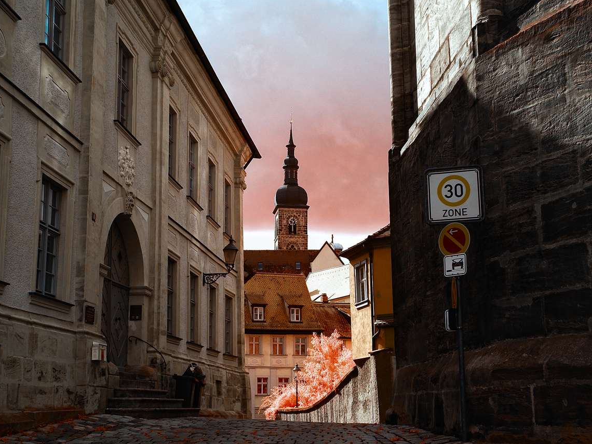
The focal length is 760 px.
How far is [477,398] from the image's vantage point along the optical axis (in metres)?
7.26

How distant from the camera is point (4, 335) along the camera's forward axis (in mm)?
9763

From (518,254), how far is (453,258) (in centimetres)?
66

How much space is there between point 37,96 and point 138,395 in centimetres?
589

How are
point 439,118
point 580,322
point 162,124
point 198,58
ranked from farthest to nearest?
point 198,58 → point 162,124 → point 439,118 → point 580,322

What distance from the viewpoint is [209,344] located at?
22.2 m

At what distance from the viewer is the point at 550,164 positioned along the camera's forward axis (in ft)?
23.2

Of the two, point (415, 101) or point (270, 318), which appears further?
point (270, 318)

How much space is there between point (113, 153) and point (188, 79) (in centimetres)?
670

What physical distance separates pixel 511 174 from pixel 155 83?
11.9 m

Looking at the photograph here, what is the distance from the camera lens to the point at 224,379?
76.0 feet

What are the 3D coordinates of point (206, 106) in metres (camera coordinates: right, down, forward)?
(-2.67, -3.45, 22.76)

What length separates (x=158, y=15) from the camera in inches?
696

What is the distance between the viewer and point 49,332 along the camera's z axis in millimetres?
11008

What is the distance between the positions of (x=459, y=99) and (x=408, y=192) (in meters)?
2.36

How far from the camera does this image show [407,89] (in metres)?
12.4

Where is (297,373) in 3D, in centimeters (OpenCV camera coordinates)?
(11, 951, 4751)

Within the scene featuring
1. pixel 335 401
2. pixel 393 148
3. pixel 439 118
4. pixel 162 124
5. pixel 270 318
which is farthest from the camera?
pixel 270 318

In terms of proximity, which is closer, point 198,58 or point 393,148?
point 393,148

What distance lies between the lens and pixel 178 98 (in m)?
19.6

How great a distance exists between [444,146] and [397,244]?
2646mm

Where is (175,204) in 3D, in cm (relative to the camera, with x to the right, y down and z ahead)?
(-299, -42, 1890)

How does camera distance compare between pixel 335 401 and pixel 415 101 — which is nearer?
pixel 415 101
